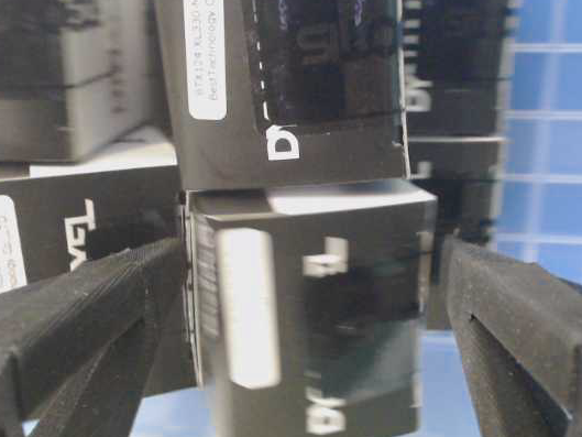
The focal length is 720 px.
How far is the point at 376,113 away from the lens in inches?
5.64

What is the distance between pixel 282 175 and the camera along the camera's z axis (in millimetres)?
145

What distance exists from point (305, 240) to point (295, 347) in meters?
0.024

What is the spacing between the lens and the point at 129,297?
120 millimetres

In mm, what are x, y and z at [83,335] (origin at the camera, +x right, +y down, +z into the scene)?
(-30, 17, 102)

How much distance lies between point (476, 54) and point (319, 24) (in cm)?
6.1

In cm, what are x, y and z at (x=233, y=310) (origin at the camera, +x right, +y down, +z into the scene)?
(-1.2, 1.9, 14.7)

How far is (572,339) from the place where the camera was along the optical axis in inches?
3.58

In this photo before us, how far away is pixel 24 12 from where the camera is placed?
5.82 inches

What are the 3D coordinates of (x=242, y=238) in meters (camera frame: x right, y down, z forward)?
(-0.010, 0.004, 0.142)

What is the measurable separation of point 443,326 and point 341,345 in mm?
64

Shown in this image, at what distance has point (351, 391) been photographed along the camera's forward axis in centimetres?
15.8

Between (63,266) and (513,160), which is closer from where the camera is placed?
(63,266)

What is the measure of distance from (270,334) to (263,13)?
0.064m

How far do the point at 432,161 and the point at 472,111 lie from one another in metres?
0.016

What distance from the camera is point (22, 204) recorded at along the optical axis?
0.509ft

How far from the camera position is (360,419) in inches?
6.32

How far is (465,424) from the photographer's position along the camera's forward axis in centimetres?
25.5

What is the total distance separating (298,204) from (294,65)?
0.028 metres

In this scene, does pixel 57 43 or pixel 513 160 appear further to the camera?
pixel 513 160
